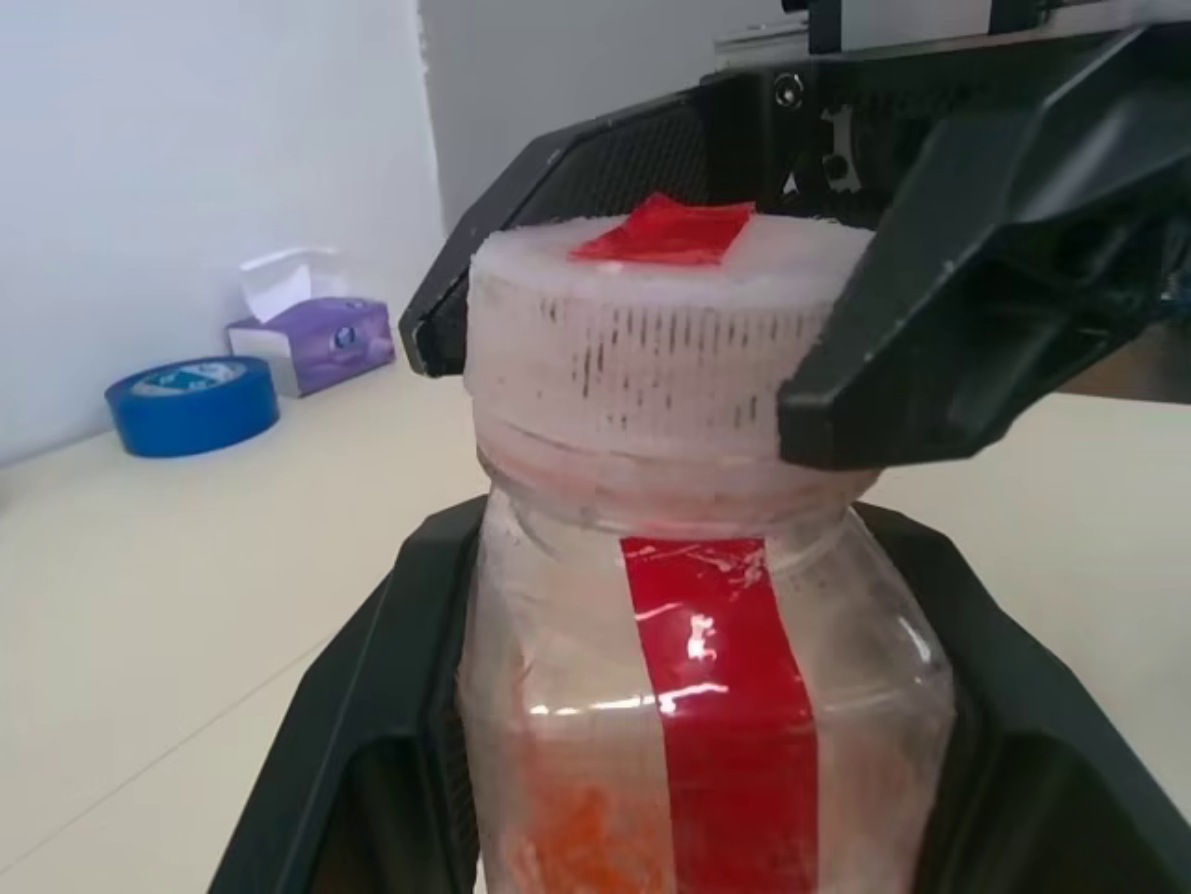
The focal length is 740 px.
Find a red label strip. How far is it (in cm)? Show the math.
Pixel: (730, 688)
Edges: (663, 725), (808, 701)
Size in the image = sqrt((808 - 663)^2 + (725 - 701)^2) = 147 px
Real size: about 1.1 cm
Depth = focal length * real size / size in the image = 740 * 1.1 / 147 = 5.5 cm
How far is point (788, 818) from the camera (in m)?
0.059
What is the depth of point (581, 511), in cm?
6.2
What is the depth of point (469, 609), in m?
0.069
